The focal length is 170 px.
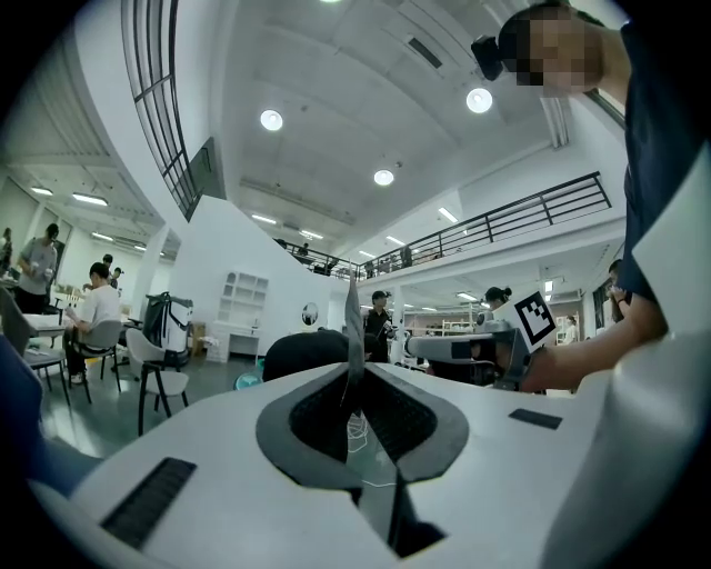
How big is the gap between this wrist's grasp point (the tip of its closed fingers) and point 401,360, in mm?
5857

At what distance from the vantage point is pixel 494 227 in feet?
11.73

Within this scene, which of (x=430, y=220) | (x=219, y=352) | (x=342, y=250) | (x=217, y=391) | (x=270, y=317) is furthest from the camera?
(x=342, y=250)

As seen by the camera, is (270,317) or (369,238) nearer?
(270,317)

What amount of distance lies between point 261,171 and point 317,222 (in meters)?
4.06

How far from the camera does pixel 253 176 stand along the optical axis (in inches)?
239.74

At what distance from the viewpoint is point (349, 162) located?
5534 mm

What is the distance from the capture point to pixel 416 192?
6.20 m

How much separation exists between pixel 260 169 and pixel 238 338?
676.3 centimetres

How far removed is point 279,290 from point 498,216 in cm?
640.6

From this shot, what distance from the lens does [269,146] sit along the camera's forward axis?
4765mm

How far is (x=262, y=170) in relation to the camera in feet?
19.23

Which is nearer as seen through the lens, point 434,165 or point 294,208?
point 434,165

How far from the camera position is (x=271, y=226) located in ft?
31.45

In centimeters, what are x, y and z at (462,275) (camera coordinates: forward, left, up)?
(406.9, -280.8, 23.2)

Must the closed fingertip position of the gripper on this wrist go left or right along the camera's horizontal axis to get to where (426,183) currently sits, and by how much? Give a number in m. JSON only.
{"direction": "right", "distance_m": 2.627}

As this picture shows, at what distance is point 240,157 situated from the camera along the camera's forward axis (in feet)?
15.94

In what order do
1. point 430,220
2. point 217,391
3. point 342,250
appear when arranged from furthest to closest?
point 342,250 → point 430,220 → point 217,391

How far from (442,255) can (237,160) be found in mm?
8363

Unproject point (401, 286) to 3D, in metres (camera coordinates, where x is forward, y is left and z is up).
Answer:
(5.846, -1.552, -0.089)

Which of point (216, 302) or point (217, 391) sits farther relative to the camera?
point (216, 302)

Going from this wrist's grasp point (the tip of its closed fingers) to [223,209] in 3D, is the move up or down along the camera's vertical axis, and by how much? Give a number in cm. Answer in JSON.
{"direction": "up", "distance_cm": 218.9}

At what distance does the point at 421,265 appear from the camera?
5050 millimetres

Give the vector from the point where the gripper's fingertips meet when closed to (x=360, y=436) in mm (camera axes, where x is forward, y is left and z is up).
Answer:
(1426, -20, -1708)

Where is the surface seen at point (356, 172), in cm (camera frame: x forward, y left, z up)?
(593.3, 8.0, 440.8)

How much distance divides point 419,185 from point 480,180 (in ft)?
7.65

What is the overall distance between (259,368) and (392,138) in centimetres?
764.1
